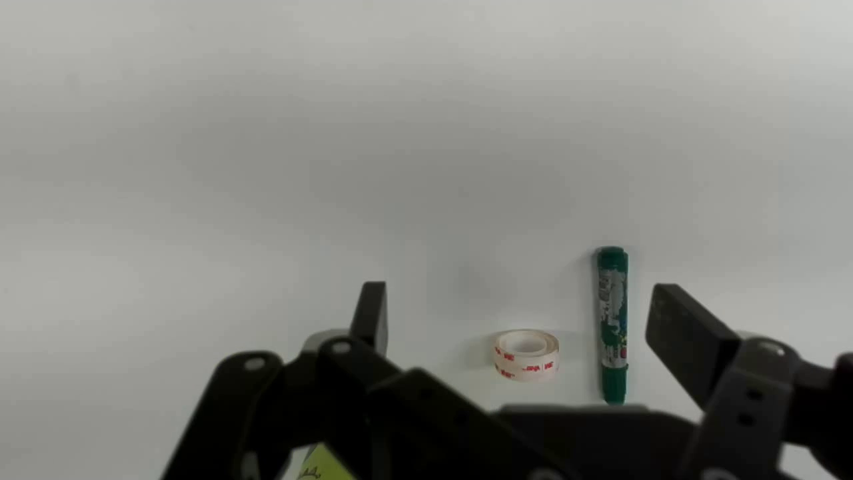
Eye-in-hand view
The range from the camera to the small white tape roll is thirteen inches.
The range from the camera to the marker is thirteen inches.
